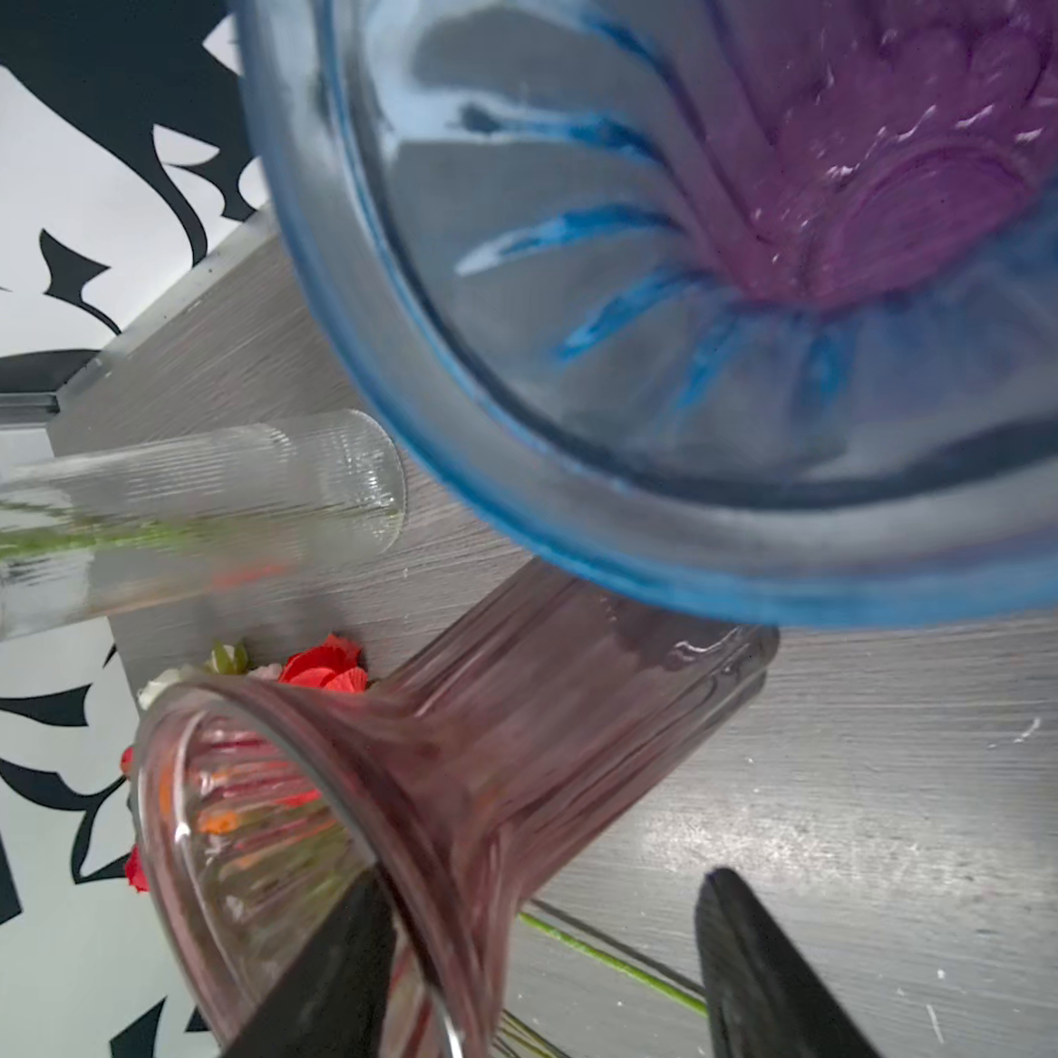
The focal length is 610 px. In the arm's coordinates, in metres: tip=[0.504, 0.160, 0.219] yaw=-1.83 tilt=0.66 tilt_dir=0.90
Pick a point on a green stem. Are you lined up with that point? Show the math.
Green stem: at (634, 972)
Going straight down, the gripper lands at: (820, 586)
Gap right in the picture ≈ -0.082 m
Gap up in the picture ≈ -0.231 m
Picture right, in the arm's axes = (cos(yaw), sin(yaw)) = (cos(-1.83), sin(-1.83)) = (-0.256, -0.967)
Picture up, in the arm's axes = (-sin(yaw), cos(yaw)) = (0.967, -0.256)
Move = gap right × picture right + gap up × picture up = -0.082 × (-0.256, -0.967) + (-0.231) × (0.967, -0.256) = (-0.202, 0.138) m
Goal = tip + move = (0.504, 0.160) + (-0.202, 0.138) = (0.302, 0.298) m
Length of the move = √((-0.202)² + 0.138²) = 0.245 m
Lined up (within 0.02 m)? 0.245 ≥ 0.02, so no
